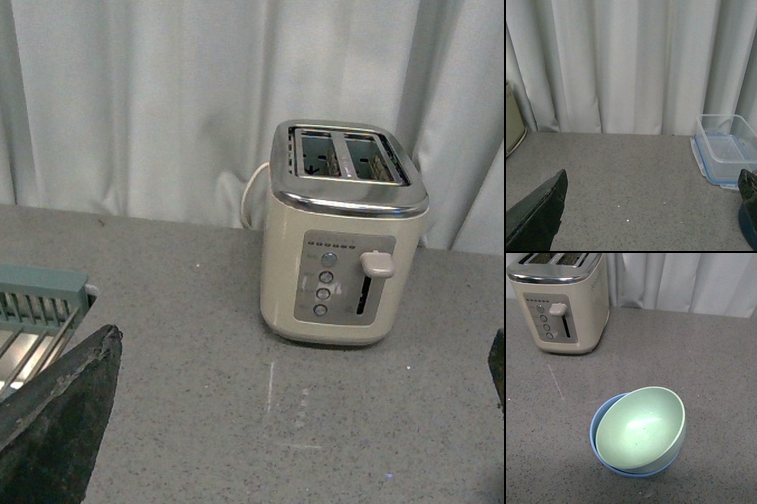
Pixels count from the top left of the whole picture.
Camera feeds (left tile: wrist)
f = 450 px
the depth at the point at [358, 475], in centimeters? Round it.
37 centimeters
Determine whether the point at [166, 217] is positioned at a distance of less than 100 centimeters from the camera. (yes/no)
yes
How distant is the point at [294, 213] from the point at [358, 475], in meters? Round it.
0.23 meters
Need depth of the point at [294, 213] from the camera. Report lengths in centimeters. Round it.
40 centimeters
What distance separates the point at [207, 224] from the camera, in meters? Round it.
0.70 meters
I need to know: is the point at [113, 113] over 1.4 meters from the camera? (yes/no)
no
